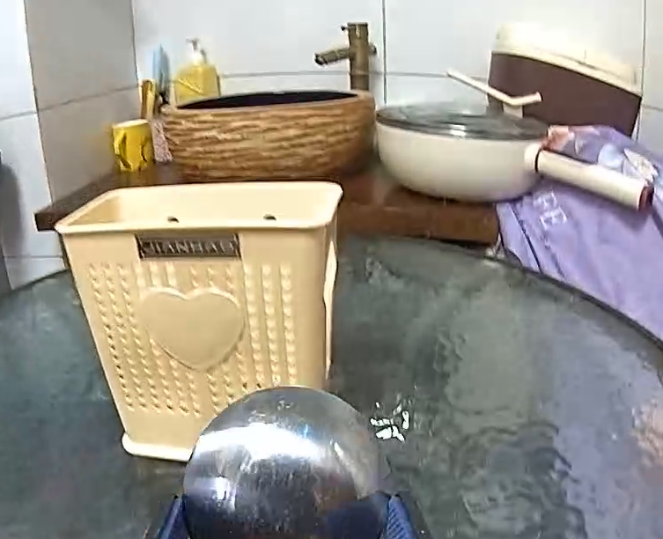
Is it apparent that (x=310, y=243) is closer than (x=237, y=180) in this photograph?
Yes

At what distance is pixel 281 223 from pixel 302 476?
0.493 feet

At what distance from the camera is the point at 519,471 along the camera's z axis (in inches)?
11.95

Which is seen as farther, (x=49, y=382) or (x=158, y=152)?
(x=158, y=152)

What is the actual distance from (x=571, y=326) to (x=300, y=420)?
1.408ft

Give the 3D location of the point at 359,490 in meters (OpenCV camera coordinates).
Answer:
(0.007, 0.047, 0.110)

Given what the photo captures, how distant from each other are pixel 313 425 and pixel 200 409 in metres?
0.200

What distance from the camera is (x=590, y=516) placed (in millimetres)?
266

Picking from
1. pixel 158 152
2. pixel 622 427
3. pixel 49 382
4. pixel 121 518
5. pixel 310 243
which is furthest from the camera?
pixel 158 152

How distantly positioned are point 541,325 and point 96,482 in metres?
0.396

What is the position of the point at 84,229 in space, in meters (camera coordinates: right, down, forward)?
(-0.122, -0.023, 0.251)

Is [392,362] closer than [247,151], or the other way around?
[392,362]

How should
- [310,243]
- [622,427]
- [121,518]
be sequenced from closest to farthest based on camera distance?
[310,243] < [121,518] < [622,427]

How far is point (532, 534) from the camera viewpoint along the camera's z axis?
257 mm

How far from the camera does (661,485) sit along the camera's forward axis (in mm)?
283

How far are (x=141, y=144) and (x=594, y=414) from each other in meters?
1.047

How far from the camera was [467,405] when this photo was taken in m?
0.367

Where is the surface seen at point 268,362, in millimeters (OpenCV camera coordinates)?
(-32, 48, 277)

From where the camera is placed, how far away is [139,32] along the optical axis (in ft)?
3.876

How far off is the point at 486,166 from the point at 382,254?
9.57 inches

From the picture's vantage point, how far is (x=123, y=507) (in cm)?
27.4

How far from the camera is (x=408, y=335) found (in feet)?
1.512

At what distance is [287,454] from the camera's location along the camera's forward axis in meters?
0.110
